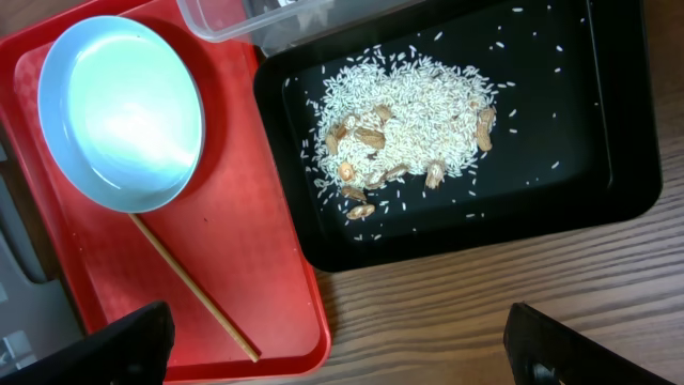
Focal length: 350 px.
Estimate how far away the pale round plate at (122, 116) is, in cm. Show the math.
Actual size ~ 18.3 cm
Edges: (69, 29), (171, 198)
Apparent size = sqrt((171 - 69)**2 + (198 - 29)**2) = 197 px
Distance = focal length * actual size / apparent size = 350 * 18.3 / 197 = 32.5 cm
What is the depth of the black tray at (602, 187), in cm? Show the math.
Actual size ~ 27.4 cm
Edges: (274, 155), (650, 87)
Apparent size = sqrt((650 - 274)**2 + (155 - 87)**2) = 382 px
Distance = focal length * actual size / apparent size = 350 * 27.4 / 382 = 25.1 cm
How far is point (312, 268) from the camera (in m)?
0.339
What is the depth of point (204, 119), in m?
0.323
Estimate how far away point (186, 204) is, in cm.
36.1
